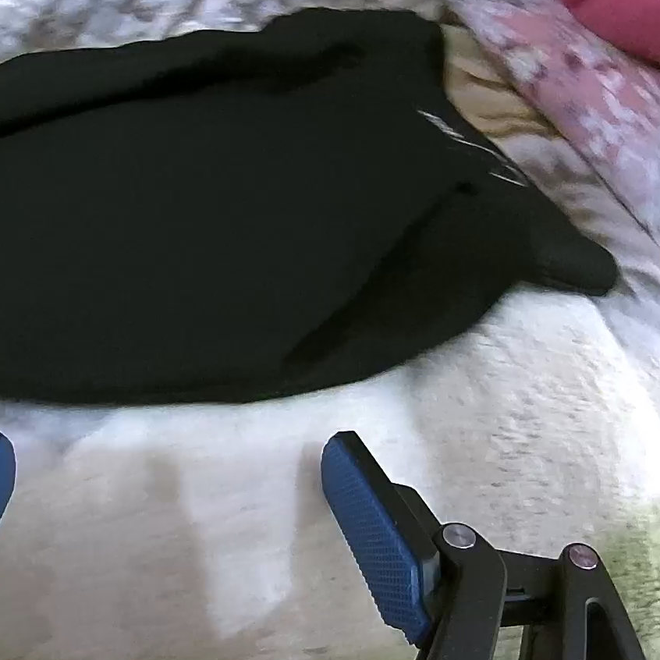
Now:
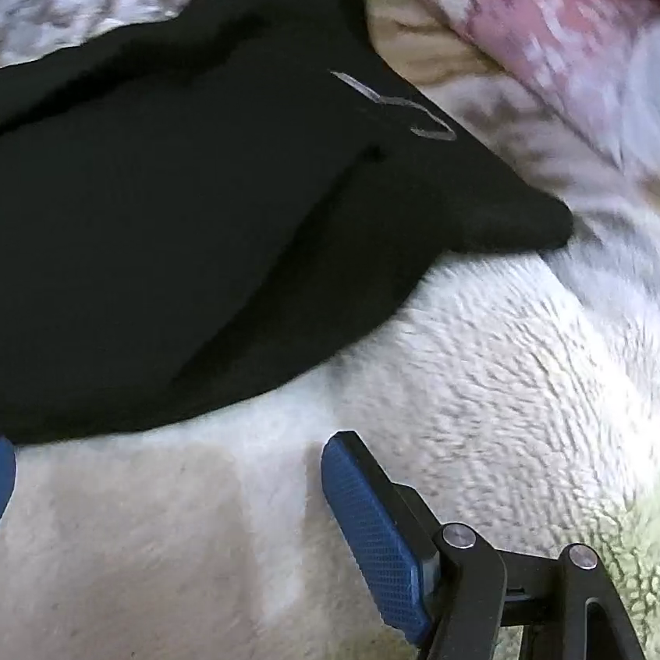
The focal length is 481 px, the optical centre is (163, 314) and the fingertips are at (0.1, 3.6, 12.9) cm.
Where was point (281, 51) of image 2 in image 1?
[373, 80]
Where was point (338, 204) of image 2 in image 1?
[430, 228]
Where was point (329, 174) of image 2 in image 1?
[428, 197]
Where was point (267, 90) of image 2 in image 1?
[361, 114]
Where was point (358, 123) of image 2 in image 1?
[448, 158]
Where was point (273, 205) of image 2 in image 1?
[375, 217]
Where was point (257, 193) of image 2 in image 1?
[359, 203]
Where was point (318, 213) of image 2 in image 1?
[412, 233]
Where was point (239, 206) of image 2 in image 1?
[341, 213]
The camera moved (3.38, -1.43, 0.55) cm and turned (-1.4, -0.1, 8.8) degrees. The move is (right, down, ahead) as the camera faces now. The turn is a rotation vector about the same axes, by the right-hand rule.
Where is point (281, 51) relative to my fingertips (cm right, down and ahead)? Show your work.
In image 1: (373, 80)
Lens distortion: too large to triangulate
Depth by eye ≈ 21.7 cm
Right of the camera ≈ 6.1 cm
Down from the camera ≈ -13.6 cm
From the fingertips = (right, down, depth) - fingertips = (6.1, -13.6, 21.7) - (0.1, 3.6, 12.9) = (6.0, -17.2, 8.8) cm
Between the fingers? no
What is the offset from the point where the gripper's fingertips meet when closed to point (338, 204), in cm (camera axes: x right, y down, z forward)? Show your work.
In image 1: (430, 228)
Lens distortion: too large to triangulate
Depth by eye ≈ 13.6 cm
Right of the camera ≈ 5.3 cm
Down from the camera ≈ -3.3 cm
From the fingertips = (right, down, depth) - fingertips = (5.3, -3.3, 13.6) - (0.1, 3.6, 12.9) = (5.2, -6.9, 0.7) cm
Between the fingers? no
